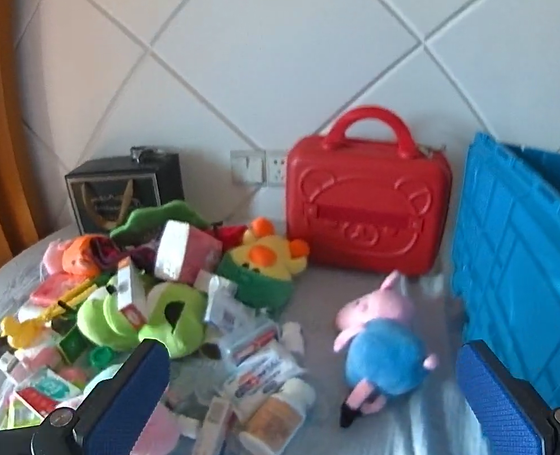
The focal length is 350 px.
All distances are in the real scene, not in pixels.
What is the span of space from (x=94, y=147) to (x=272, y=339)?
69.2cm

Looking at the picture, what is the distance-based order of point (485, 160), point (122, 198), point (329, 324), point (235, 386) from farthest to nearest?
point (122, 198) → point (329, 324) → point (235, 386) → point (485, 160)

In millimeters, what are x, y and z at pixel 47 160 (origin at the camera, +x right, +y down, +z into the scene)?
(-682, -197, 840)

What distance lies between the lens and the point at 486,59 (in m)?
0.584

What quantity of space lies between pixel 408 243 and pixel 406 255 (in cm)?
2.4

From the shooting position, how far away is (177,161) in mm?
784

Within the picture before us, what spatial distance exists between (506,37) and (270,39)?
19.96 inches

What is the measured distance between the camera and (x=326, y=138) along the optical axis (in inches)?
22.63

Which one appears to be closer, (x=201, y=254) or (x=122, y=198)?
(x=201, y=254)

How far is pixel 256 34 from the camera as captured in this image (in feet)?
2.105

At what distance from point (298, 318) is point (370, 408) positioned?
20.7cm

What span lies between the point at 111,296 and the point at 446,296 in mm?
537

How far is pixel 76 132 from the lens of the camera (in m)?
0.790

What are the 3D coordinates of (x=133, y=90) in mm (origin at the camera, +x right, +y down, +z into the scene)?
(-350, -320, 726)

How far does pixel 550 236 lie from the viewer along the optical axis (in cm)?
20.9

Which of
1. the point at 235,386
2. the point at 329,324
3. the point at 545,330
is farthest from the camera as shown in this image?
the point at 329,324

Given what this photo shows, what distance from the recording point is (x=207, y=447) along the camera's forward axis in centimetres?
31.8

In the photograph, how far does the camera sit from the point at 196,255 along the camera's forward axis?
1.719 feet

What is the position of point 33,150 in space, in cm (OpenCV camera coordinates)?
(-73.5, -23.2, 82.7)

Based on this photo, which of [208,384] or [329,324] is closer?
[208,384]

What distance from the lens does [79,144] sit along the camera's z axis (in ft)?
2.644

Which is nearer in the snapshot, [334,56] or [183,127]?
[334,56]

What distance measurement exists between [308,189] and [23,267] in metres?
0.725
